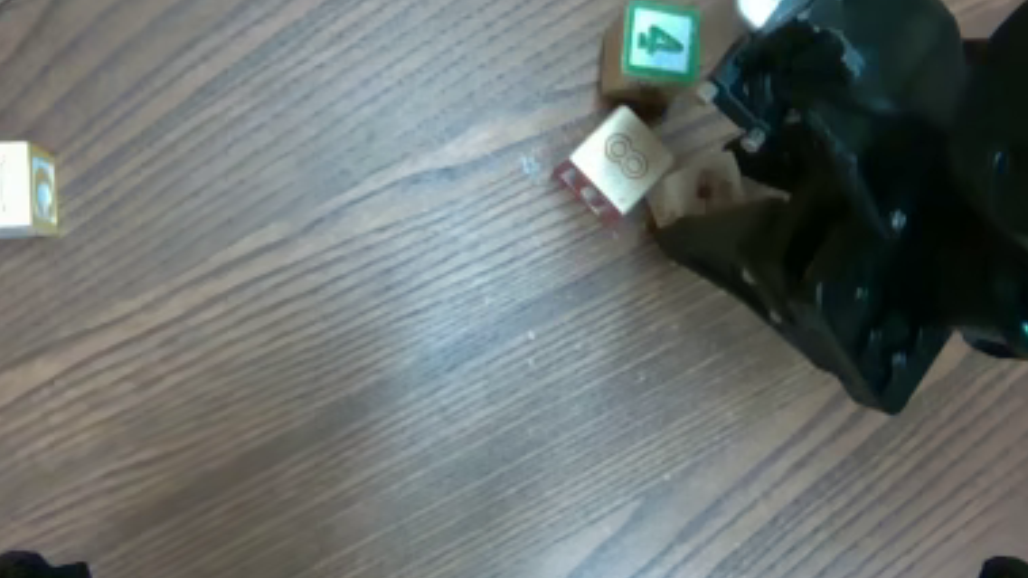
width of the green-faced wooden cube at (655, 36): 3.5 cm.
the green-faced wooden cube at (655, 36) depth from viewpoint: 33.6 cm.
